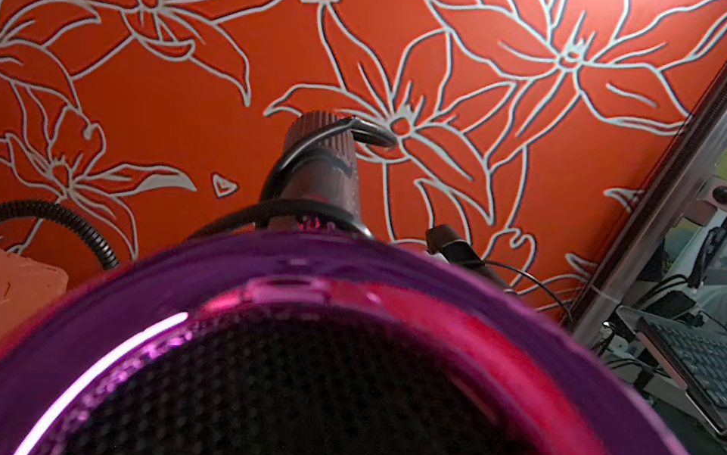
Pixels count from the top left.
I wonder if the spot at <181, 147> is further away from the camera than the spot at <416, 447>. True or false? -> true
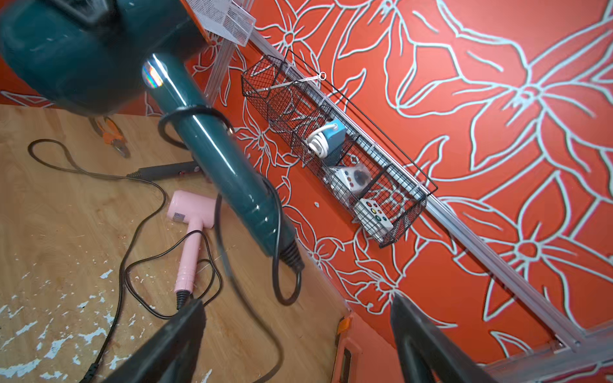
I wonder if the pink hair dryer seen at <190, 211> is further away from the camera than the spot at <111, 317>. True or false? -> true
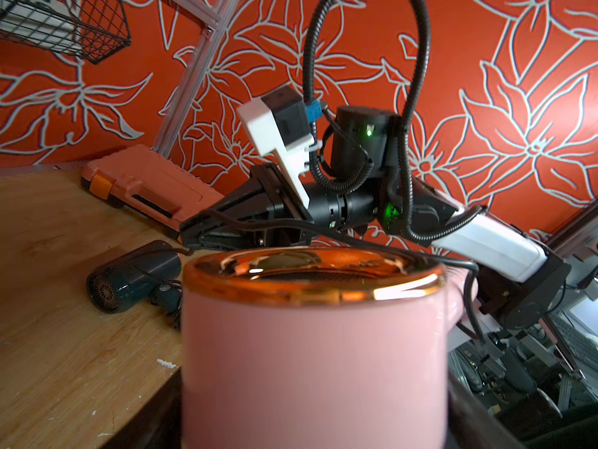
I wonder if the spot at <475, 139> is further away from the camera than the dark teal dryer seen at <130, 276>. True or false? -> true
